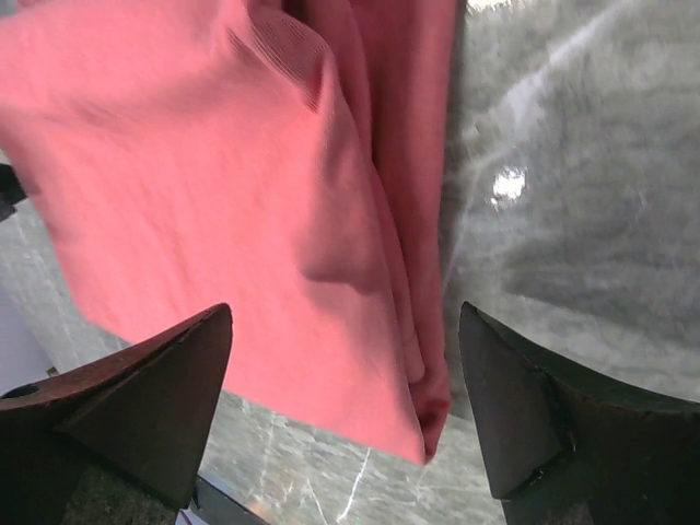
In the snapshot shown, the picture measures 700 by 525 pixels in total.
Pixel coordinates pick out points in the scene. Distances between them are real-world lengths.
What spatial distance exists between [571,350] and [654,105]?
8.6cm

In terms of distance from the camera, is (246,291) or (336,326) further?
(246,291)

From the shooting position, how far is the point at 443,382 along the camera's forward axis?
0.186 m

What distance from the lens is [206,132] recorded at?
156 millimetres

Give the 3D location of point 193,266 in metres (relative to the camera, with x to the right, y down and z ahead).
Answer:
(-0.082, 0.003, 0.212)

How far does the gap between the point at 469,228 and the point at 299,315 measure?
0.250 ft

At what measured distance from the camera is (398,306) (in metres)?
0.158

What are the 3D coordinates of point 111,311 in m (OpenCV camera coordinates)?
(-0.163, 0.033, 0.281)

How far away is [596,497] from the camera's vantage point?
0.214 feet

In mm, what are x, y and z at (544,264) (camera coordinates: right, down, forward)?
(62, 1, 144)

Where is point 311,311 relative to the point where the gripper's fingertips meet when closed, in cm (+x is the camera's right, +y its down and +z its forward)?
(-1.4, 0.2, 2.1)

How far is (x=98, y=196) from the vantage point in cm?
23.1

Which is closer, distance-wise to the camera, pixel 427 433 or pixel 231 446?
pixel 427 433

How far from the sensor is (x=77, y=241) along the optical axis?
263 mm

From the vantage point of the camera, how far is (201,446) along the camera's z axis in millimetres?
122

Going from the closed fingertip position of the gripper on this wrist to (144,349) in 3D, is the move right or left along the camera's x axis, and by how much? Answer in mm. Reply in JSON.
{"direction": "left", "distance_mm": 45}

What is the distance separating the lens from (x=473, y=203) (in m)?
0.148

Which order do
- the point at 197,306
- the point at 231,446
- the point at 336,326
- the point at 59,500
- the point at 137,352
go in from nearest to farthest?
the point at 59,500, the point at 137,352, the point at 336,326, the point at 197,306, the point at 231,446

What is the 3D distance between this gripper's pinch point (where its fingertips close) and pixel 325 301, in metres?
0.015

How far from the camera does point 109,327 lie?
0.290 meters

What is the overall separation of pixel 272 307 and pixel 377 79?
0.102 m

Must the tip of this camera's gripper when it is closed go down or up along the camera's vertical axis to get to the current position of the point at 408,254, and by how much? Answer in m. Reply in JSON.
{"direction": "up", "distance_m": 0.021}

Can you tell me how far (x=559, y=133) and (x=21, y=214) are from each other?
49.0 centimetres

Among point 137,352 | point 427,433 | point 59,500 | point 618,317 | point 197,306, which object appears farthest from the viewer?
point 197,306

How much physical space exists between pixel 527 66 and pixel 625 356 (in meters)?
0.100

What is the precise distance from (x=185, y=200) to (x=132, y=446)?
5.02 inches

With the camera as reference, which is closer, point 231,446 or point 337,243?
point 337,243
